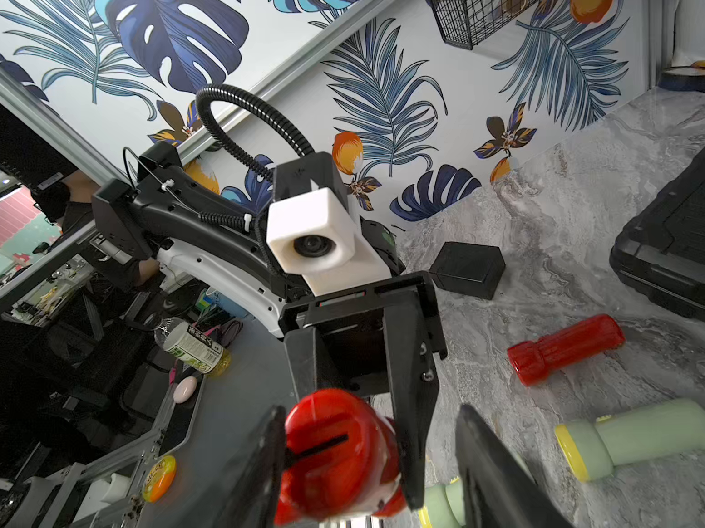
Sideways adjustment for the small black box at (465,270)? Round it. Say it as you would aloud. right: fifteen centimetres
What is the remaining forward travel for the fingers to reach the small black box at (465,270)? Round it. Say it as you would aloud. thirty-seven centimetres
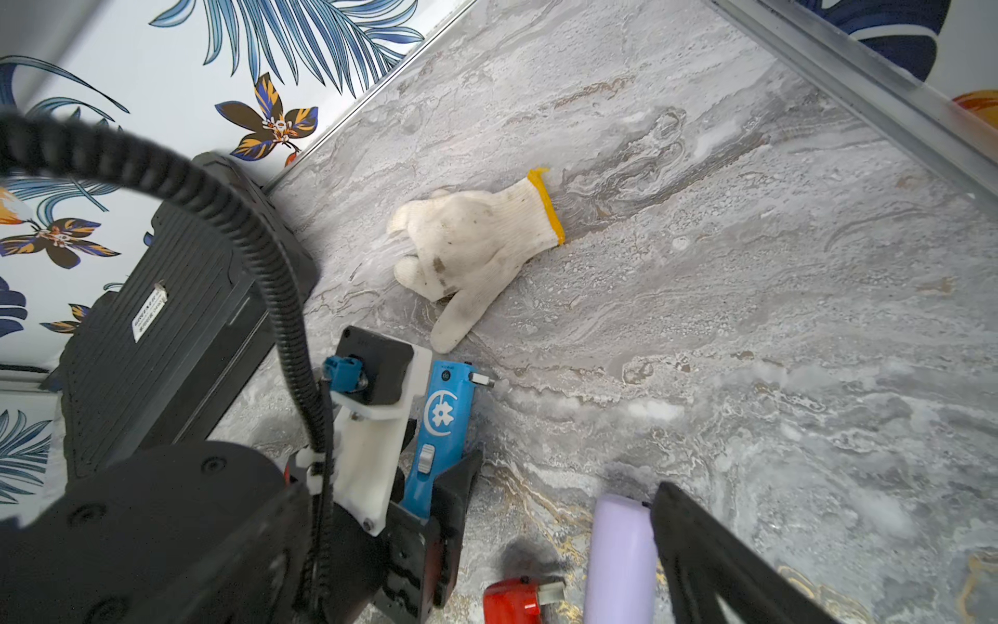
Sideways adjustment for the glove at (476,232)? Round it. Say it as you would aloud. left: one centimetre
What is the remaining forward travel for the fingers to reach the glove at (476,232)? Round it. Say it as you would aloud. twenty-five centimetres
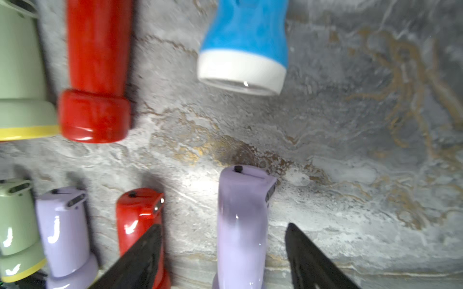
Sideways adjustment for the red flashlight at (94,107)? Round it. Say it as you would aloud. left: ten centimetres
What is the remaining forward travel for the fingers to reach the red flashlight at (94,107)? Round it. Say it as you would aloud. six centimetres
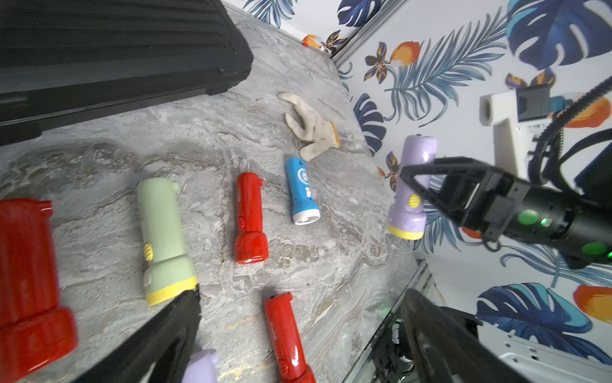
Sideways adjustment for the purple flashlight at (406,221)? Round it. Say it as you would aloud. right: fourteen centimetres
What is the remaining forward travel for the fingers to reach the glove at (317,132)? Round it. Say it as you would aloud. forty-three centimetres
